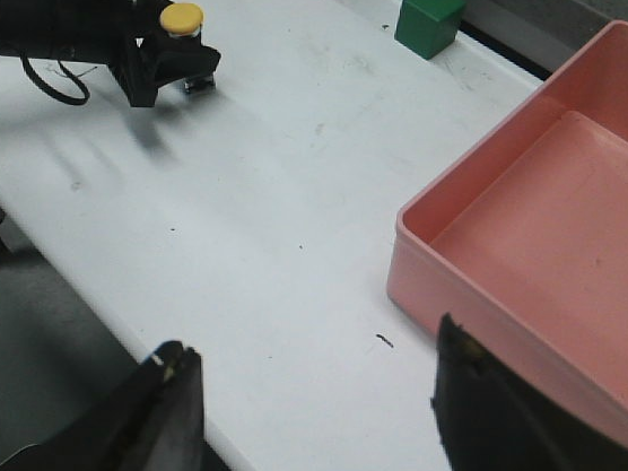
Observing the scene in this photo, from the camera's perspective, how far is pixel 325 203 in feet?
1.60

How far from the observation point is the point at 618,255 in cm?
47.6

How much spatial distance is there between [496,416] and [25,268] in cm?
129.6

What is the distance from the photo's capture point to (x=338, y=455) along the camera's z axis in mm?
379

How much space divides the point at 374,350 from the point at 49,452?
0.36 m

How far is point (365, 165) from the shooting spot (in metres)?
0.52

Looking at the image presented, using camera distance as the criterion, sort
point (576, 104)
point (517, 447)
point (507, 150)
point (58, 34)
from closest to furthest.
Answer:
point (517, 447) → point (58, 34) → point (507, 150) → point (576, 104)

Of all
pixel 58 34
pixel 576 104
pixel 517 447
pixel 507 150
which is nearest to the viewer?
pixel 517 447

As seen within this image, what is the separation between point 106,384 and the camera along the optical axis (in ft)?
3.56

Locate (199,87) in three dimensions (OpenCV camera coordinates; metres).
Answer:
(-0.112, -0.145, 0.541)

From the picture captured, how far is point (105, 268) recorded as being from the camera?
43.6cm

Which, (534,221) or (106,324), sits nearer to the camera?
(106,324)

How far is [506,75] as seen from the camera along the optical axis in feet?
1.94

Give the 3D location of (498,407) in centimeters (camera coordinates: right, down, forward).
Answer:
(2.7, 2.5, 8.3)

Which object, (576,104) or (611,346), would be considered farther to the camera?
(576,104)

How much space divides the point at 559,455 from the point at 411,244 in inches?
11.56

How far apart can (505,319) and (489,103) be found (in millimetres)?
302

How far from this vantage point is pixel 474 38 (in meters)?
0.62

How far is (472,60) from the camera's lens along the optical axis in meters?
0.60

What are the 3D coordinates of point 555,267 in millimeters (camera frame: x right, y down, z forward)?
(198, 26, 464)

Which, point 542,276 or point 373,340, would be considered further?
point 542,276

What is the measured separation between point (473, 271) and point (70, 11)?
1.240 feet

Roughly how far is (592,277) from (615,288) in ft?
0.06
